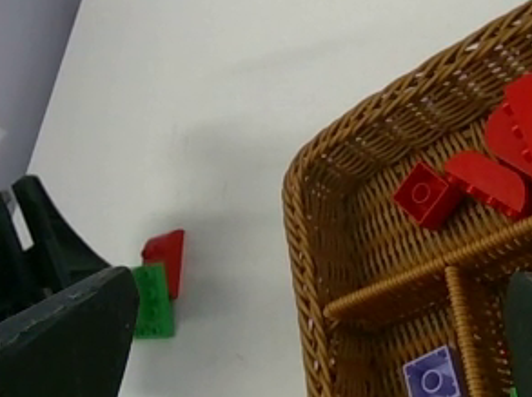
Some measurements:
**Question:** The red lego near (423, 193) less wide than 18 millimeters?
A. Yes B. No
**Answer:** B

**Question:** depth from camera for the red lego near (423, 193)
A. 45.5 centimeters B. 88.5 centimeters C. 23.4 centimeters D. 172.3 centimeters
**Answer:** A

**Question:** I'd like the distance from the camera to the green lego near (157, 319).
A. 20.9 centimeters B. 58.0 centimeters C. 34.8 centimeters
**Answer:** B

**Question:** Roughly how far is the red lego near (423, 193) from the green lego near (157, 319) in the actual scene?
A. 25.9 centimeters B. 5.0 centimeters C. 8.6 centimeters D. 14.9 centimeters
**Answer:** A

